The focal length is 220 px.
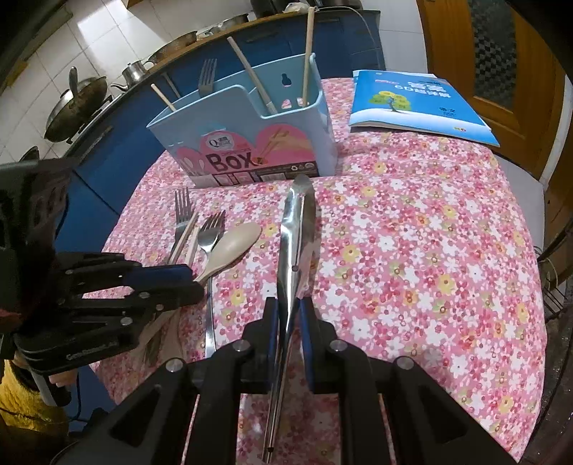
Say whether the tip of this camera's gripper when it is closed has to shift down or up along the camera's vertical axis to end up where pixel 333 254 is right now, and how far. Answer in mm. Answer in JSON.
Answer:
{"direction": "up", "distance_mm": 33}

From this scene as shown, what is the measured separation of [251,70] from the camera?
160 millimetres

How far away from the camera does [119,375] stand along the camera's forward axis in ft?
0.485

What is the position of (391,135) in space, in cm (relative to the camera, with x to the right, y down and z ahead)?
(11.6, -12.7, 20.2)

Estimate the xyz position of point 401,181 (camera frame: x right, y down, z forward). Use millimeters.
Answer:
(98, -57, 163)

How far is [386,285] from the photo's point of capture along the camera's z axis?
0.414 feet

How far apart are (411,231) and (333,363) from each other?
0.365ft

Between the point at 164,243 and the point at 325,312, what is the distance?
0.194 metres

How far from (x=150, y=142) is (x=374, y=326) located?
701 millimetres

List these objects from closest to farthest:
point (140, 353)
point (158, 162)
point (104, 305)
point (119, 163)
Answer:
1. point (104, 305)
2. point (140, 353)
3. point (158, 162)
4. point (119, 163)

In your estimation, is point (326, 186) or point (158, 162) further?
point (158, 162)

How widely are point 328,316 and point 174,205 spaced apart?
0.774ft

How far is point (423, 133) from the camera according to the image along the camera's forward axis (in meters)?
0.187

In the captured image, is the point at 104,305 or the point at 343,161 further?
the point at 343,161

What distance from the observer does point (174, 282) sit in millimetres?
143

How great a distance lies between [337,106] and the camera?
0.274 meters

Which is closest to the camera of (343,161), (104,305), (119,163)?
(104,305)

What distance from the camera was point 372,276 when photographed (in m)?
0.133

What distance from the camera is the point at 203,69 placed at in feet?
0.539

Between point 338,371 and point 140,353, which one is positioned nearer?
point 338,371

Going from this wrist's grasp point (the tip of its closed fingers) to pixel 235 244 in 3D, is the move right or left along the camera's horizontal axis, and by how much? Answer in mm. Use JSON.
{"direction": "left", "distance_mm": 44}

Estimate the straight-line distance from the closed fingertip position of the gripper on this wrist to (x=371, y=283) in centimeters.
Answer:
5.5

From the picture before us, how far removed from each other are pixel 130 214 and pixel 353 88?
452 millimetres

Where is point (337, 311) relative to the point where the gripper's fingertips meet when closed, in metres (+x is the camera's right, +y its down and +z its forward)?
(0.030, 0.002, 0.001)

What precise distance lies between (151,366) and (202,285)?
92 millimetres

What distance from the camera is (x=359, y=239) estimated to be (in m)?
0.150

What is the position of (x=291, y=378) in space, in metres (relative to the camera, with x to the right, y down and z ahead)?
(0.003, 0.079, 0.117)
